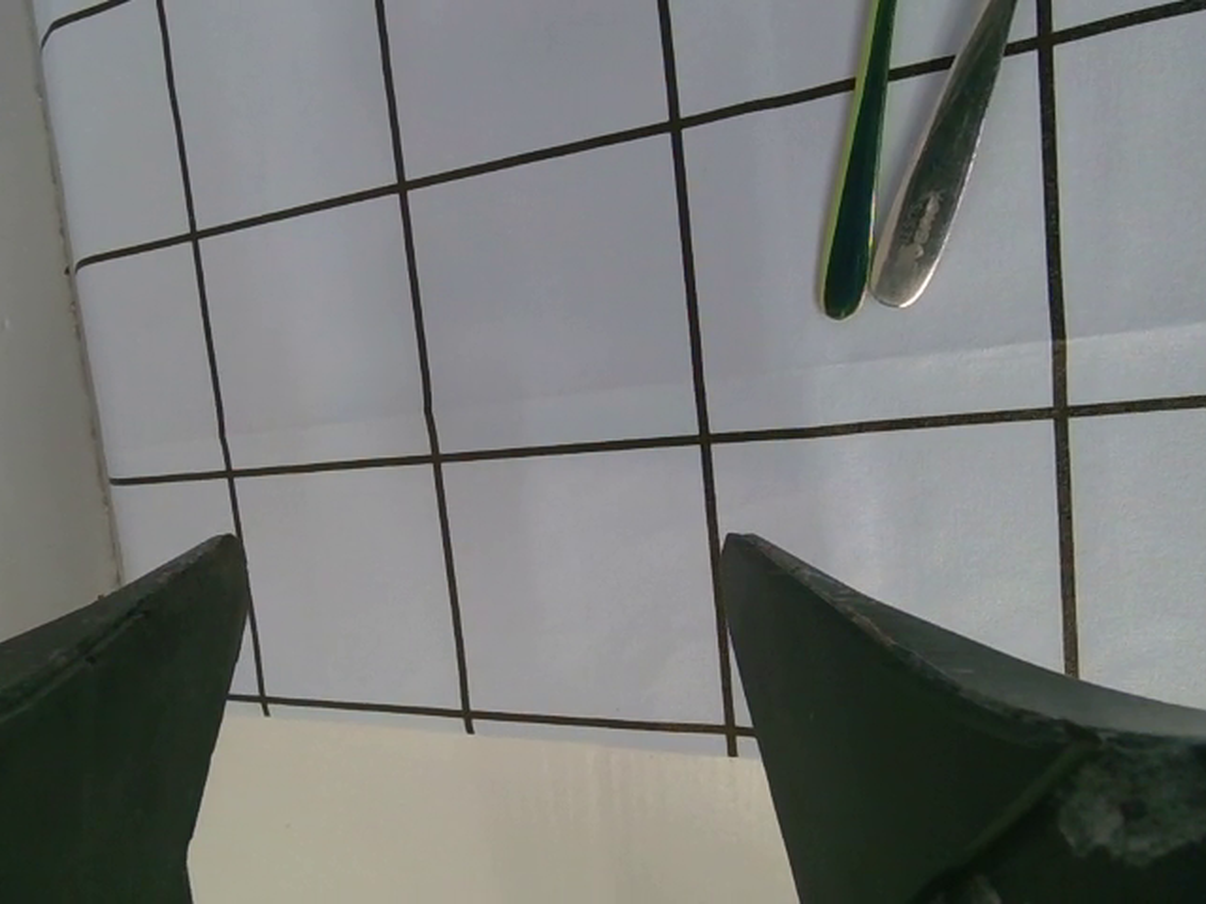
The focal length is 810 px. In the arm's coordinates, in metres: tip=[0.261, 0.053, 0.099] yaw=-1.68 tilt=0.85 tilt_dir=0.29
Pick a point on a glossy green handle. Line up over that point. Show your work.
Glossy green handle: at (845, 258)
Where the gripper would land: (614, 481)
Offset right in the picture ≈ 0.058 m
Offset up in the picture ≈ 0.060 m
Picture right, in the arm's axes = (cos(yaw), sin(yaw)) = (cos(-1.68), sin(-1.68)) = (-0.109, -0.994)
Picture up, in the arm's axes = (-sin(yaw), cos(yaw)) = (0.994, -0.109)
Move = offset right × picture right + offset up × picture up = 0.058 × (-0.109, -0.994) + 0.060 × (0.994, -0.109) = (0.053, -0.064) m
Goal = tip + move = (0.261, 0.053) + (0.053, -0.064) = (0.314, -0.011) m
Distance to move = √(0.053² + (-0.064)²) = 0.083 m
Lined up before moving (within 0.02 m)? 0.083 ≥ 0.02, so no
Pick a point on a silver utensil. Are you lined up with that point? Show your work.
Silver utensil: at (912, 243)
Where the gripper would land: (614, 481)
Offset right in the picture ≈ 0.073 m
Offset up in the picture ≈ 0.062 m
Picture right, in the arm's axes = (cos(yaw), sin(yaw)) = (cos(-1.68), sin(-1.68)) = (-0.109, -0.994)
Picture up, in the arm's axes = (-sin(yaw), cos(yaw)) = (0.994, -0.109)
Move = offset right × picture right + offset up × picture up = 0.073 × (-0.109, -0.994) + 0.062 × (0.994, -0.109) = (0.054, -0.079) m
Goal = tip + move = (0.261, 0.053) + (0.054, -0.079) = (0.315, -0.026) m
Distance to move = √(0.054² + (-0.079)²) = 0.096 m
Lined up (within 0.02 m)? 0.096 ≥ 0.02, so no
